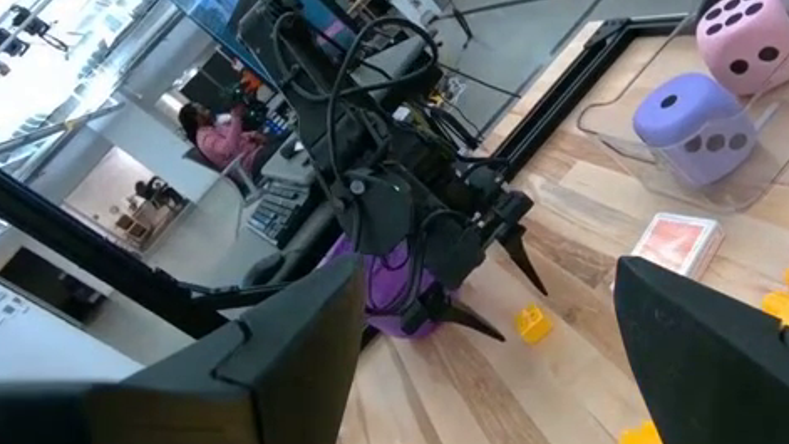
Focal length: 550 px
Q1. How much jaw opening does the purple dotted die at [692, 119] require?
A1. Around 4.1 inches, I'd say.

Q2. What distance is the purple dotted die at [692, 119] from the camera at?
A2. Around 19.2 inches.

